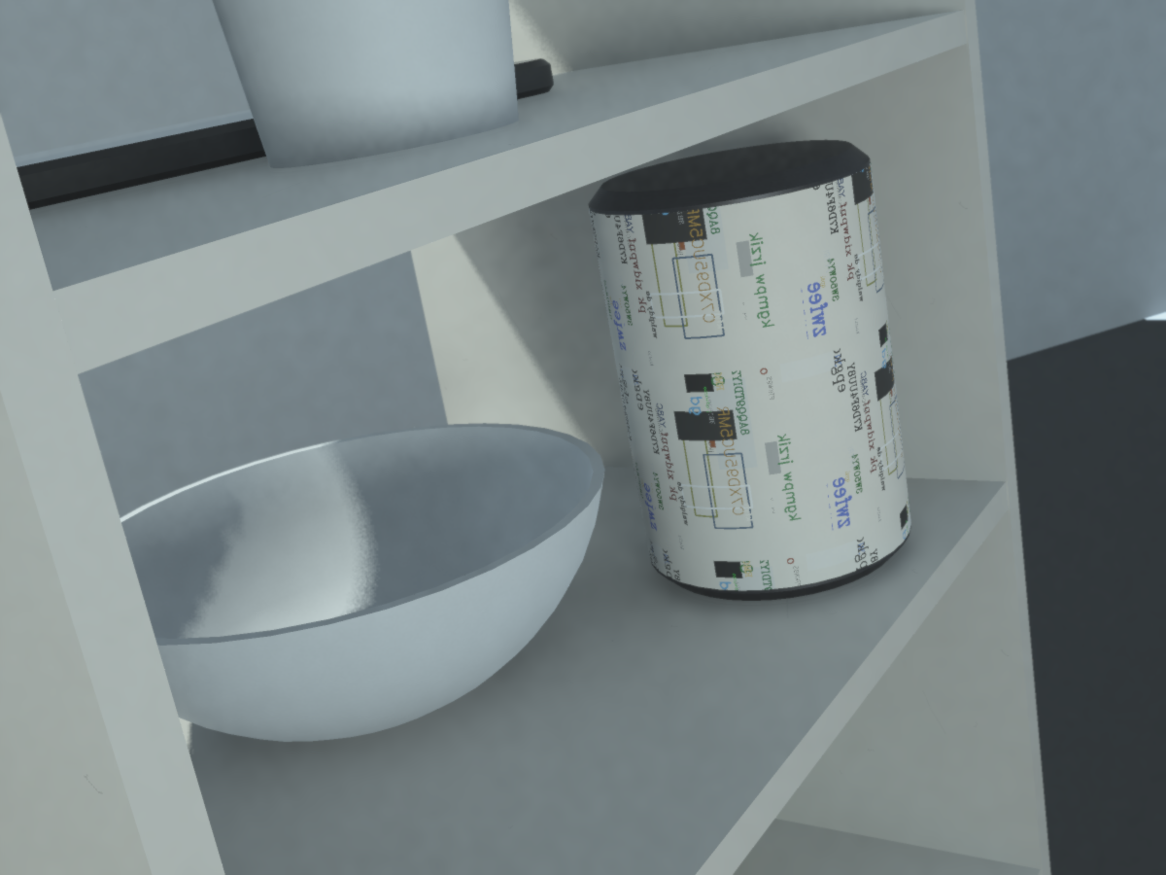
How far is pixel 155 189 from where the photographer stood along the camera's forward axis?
25.6cm

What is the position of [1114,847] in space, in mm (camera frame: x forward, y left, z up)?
(2005, -779, -600)

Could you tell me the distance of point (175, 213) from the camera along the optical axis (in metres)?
0.20

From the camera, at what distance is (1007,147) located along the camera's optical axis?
4211 mm

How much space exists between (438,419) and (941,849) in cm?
329.7

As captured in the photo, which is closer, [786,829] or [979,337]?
[979,337]

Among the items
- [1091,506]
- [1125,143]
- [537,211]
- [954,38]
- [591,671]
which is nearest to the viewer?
[591,671]

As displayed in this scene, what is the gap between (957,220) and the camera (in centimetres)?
39.0

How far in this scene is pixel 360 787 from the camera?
0.30 m

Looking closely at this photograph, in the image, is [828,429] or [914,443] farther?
[914,443]

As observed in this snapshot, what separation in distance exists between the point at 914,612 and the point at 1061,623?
249.7 cm

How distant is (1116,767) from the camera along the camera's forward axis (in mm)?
2191

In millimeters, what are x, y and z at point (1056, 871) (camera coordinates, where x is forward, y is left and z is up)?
(1976, -684, -627)

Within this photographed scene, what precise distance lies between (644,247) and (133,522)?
159 millimetres

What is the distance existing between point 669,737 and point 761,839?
21.0 cm

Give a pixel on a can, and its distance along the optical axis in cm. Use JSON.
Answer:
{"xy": [756, 367], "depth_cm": 33.6}

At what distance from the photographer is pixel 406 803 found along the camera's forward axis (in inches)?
11.63

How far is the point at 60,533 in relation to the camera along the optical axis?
14.0 centimetres
